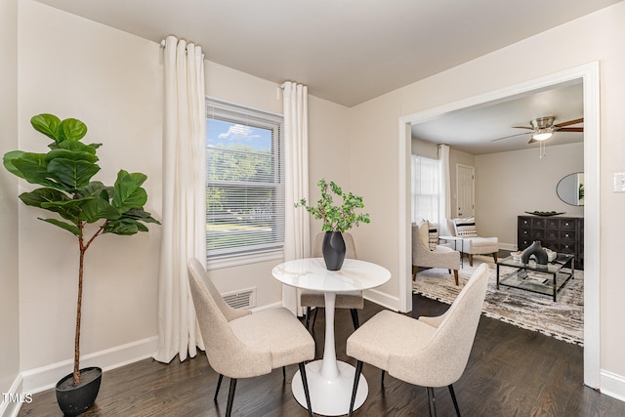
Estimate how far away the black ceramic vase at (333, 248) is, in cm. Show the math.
Edges: (333, 231), (333, 271)
Real size ≈ 27.5 cm
Apparent size = 271 - 231 = 40 px
Focal length ≈ 270 px
Depth = focal length × real size / apparent size = 270 × 27.5 / 40 = 185.6 cm
